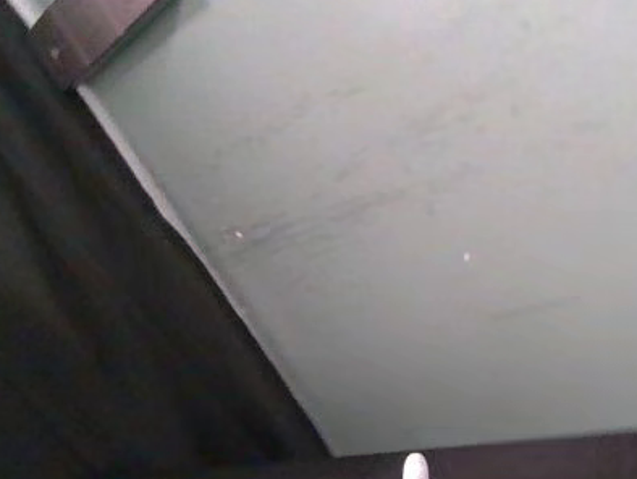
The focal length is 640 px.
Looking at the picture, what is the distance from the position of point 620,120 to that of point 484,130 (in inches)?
5.41

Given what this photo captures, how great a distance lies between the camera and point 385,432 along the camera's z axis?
0.985 metres

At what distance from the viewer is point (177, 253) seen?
3.173 feet

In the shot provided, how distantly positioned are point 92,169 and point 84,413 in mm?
352

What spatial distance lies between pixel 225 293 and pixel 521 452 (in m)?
0.641

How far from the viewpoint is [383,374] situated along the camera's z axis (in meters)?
0.926

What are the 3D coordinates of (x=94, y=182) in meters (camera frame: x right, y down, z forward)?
(-0.319, -0.081, 0.945)

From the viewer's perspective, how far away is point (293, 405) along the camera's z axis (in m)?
1.008

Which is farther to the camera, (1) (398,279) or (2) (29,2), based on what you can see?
(2) (29,2)

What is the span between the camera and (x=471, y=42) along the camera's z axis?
25.17 inches

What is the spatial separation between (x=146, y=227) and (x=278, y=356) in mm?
287

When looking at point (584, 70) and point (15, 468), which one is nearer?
point (584, 70)

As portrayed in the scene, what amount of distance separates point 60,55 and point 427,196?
1.764 feet

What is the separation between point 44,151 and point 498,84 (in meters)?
0.632

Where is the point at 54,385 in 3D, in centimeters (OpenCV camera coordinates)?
(-37.2, 20.8, 92.0)

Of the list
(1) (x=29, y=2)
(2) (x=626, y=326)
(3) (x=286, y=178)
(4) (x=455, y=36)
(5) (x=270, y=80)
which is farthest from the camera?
(1) (x=29, y=2)

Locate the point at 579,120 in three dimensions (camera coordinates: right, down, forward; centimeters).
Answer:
(25.9, -11.8, 61.7)

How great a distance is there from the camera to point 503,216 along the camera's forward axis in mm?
709

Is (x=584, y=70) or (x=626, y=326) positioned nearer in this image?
(x=584, y=70)

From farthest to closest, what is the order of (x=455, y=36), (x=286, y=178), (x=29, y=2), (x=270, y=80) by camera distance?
1. (x=29, y=2)
2. (x=286, y=178)
3. (x=270, y=80)
4. (x=455, y=36)

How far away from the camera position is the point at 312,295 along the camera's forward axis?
3.029 ft

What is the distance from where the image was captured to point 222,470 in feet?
2.263

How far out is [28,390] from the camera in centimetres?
90.4
